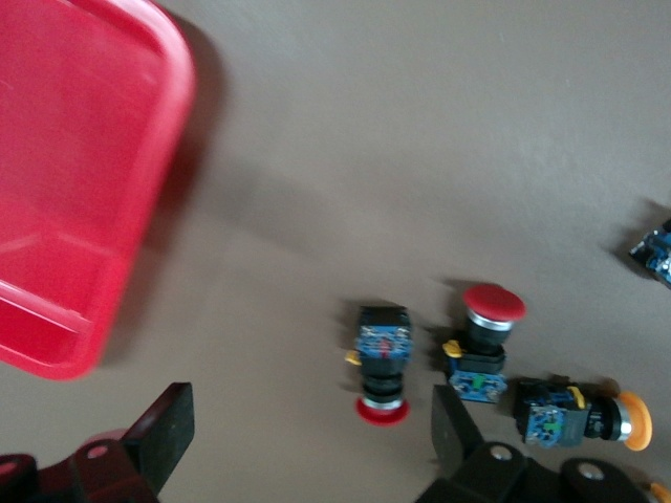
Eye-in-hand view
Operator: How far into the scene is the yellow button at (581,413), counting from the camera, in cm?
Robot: About 27.8 cm
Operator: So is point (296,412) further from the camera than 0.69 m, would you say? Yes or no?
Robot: No
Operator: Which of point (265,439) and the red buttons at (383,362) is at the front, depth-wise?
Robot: The red buttons at (383,362)
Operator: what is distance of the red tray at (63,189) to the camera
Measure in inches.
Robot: About 10.7 in
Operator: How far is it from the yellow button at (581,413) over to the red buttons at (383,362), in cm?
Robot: About 14.3 cm
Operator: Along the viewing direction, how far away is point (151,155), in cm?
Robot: About 23.2 cm
